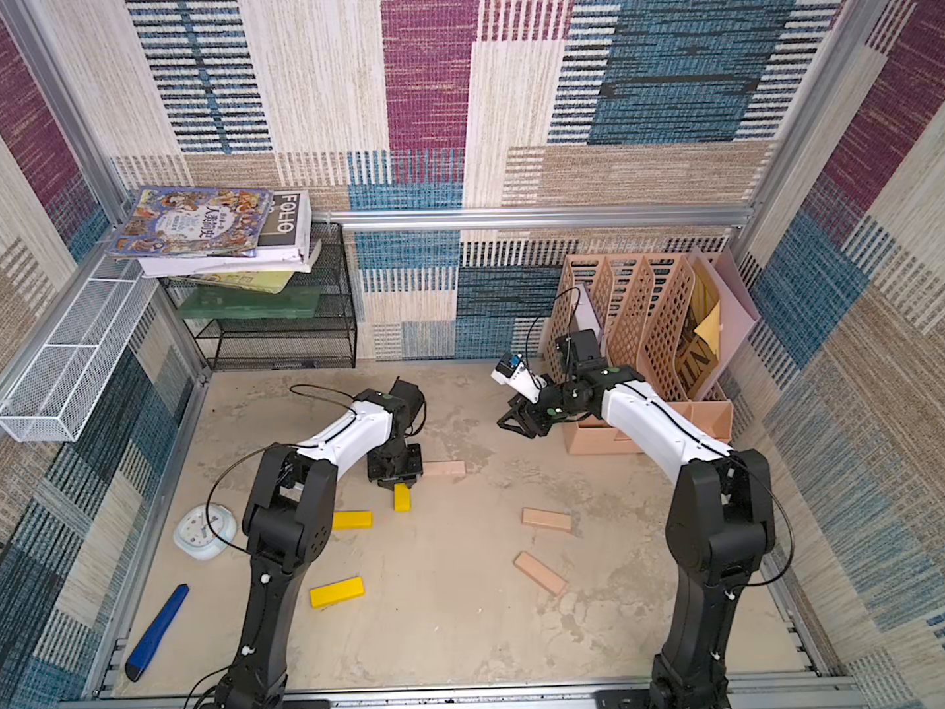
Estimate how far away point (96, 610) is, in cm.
86.8
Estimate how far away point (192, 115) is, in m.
0.82
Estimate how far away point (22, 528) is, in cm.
71.5
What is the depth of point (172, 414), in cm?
115.2
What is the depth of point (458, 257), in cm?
105.4
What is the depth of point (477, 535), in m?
0.94
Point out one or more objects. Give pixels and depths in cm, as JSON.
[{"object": "green folder on shelf", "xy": [196, 302], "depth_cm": 101.4}, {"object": "yellow black paper in organizer", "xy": [697, 352], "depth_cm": 100.8}, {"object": "pink desk file organizer", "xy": [676, 323], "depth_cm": 107.8}, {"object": "white book in organizer", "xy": [586, 312], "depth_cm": 101.7}, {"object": "black folio book", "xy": [286, 245], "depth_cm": 81.0}, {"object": "white wire mesh basket", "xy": [55, 391], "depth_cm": 72.5}]
